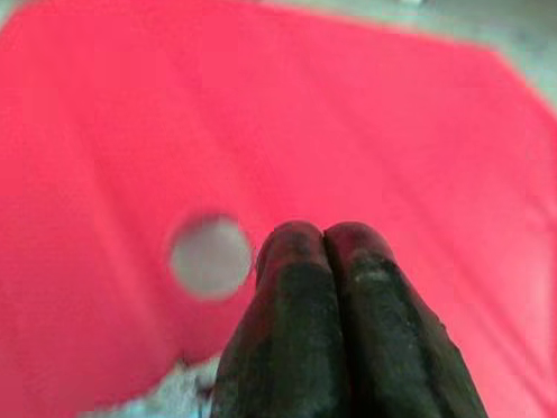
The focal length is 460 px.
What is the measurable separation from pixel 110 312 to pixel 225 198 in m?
0.05

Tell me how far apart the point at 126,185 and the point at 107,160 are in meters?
0.01

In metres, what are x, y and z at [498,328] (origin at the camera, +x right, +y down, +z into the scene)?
(0.073, 0.040, 0.145)

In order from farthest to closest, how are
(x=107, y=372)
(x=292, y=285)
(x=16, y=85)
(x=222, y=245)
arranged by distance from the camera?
(x=16, y=85), (x=222, y=245), (x=107, y=372), (x=292, y=285)

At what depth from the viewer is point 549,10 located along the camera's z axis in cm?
79.4

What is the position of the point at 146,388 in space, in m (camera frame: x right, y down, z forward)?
(-0.040, 0.054, 0.140)

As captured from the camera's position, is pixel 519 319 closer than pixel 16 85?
Yes

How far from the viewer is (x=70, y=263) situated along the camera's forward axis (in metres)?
0.16

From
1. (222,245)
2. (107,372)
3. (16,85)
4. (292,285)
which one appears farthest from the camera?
(16,85)

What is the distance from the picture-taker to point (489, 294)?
14.9cm

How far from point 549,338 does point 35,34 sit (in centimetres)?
23.7

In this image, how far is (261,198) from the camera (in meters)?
0.17

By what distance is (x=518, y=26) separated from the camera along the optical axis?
783 millimetres

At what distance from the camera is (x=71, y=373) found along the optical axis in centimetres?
14.2

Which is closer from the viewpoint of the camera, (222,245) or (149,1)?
(222,245)

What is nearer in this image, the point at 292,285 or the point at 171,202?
the point at 292,285

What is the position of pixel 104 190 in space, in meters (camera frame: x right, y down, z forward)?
(-0.064, -0.007, 0.170)

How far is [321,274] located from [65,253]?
122mm

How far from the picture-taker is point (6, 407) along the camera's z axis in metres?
0.14

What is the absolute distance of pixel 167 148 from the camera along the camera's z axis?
6.97 inches

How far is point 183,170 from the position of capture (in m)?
0.17

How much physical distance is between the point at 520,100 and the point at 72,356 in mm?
197
